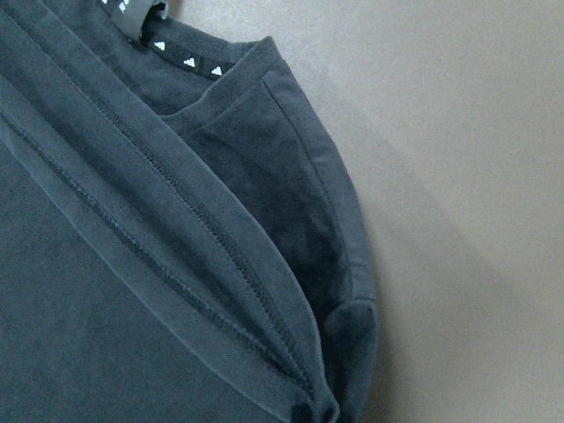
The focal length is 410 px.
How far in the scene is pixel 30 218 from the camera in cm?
23.3

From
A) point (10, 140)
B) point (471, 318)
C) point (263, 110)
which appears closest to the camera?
point (471, 318)

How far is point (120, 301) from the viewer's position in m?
0.214

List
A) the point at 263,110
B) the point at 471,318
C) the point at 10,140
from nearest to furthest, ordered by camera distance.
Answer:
the point at 471,318 → the point at 263,110 → the point at 10,140

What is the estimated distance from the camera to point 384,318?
197 millimetres

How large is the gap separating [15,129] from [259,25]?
0.498 feet

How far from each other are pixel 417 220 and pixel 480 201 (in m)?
0.031

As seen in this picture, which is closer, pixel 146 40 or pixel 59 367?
pixel 59 367

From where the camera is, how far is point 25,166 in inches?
9.14

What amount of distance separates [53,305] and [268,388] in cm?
13.0

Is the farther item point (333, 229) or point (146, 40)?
point (146, 40)

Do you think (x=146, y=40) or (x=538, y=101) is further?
(x=146, y=40)

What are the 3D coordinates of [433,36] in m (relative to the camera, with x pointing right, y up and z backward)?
(0.079, 0.091, -0.214)

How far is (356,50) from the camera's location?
22.0 centimetres

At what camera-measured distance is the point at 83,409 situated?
208 mm

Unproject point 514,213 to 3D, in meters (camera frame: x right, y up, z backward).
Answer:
(0.110, -0.002, -0.193)

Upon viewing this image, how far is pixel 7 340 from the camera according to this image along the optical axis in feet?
0.729

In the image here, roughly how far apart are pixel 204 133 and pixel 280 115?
0.043 m

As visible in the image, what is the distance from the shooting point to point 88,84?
0.231 m

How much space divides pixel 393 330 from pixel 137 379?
0.129 m

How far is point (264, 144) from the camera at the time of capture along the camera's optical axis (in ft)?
0.701

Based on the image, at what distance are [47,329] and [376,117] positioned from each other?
0.689ft

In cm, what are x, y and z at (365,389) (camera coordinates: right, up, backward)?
(3.5, -7.7, -17.5)
